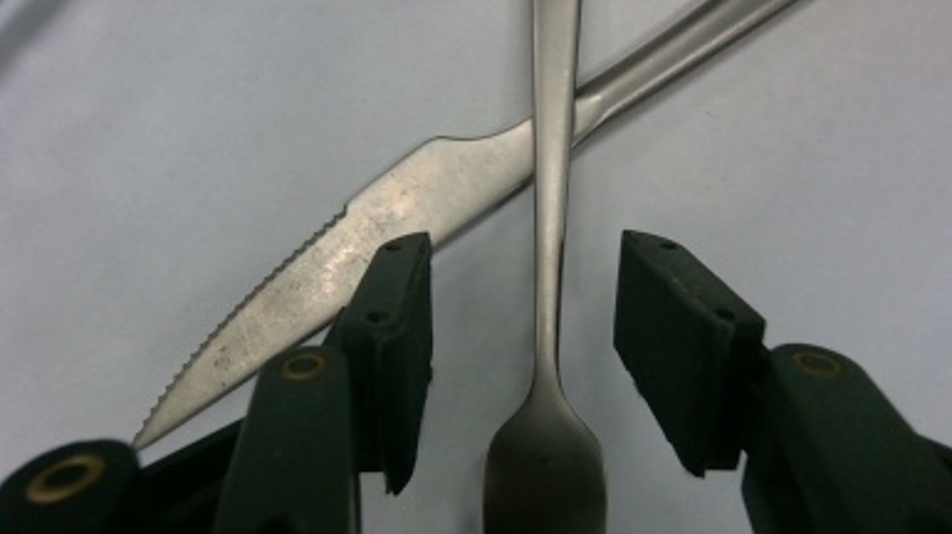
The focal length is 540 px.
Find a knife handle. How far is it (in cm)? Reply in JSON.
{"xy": [698, 45], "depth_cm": 12.5}
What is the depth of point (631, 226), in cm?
12.4
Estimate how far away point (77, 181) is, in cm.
11.9
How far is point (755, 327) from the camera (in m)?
0.069
